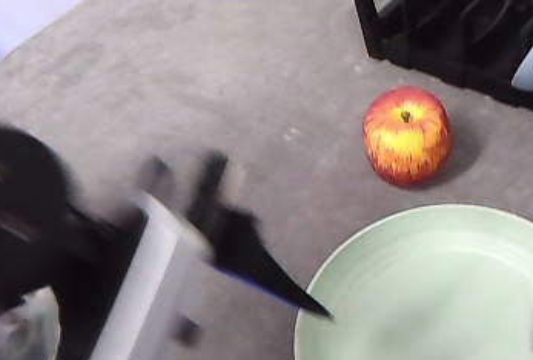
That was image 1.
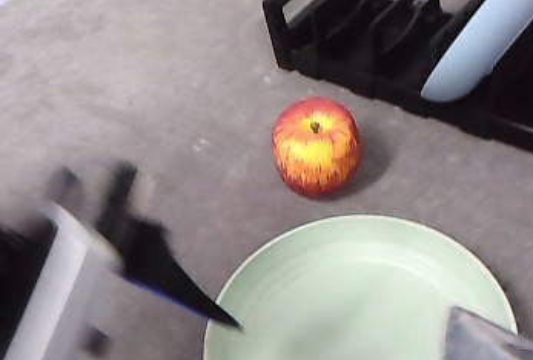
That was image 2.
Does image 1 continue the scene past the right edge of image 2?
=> No.
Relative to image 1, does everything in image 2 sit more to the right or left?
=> Left.
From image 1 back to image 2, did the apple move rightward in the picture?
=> No.
